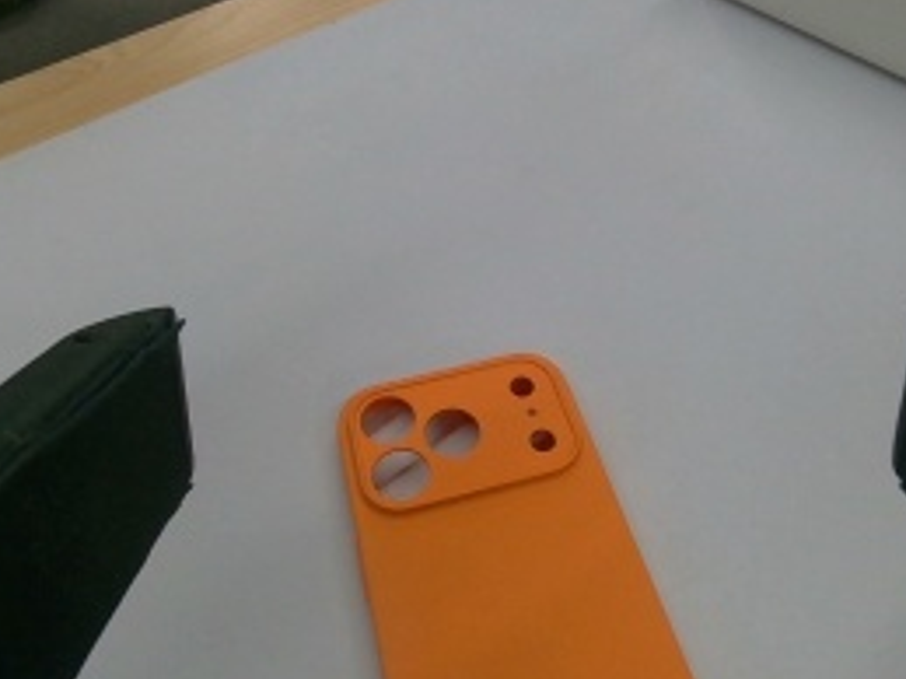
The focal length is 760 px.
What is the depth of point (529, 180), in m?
0.327
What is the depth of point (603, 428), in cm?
24.9
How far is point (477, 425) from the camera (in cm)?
24.2
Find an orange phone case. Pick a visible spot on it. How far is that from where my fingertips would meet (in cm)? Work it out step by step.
Where the fingertips would meet: pixel (526, 341), depth ≈ 11.4 cm
Orange phone case: pixel (519, 617), depth ≈ 20.0 cm
Forward = object depth − fingertip depth = 20.0 − 11.4 = 8.6 cm
Right of the fingertips ≈ 0.6 cm
Down from the fingertips ≈ 7.9 cm
Total distance = √(forward² + right² + down²) = √(8.6² + 0.6² + 7.9²) = 11.7 cm
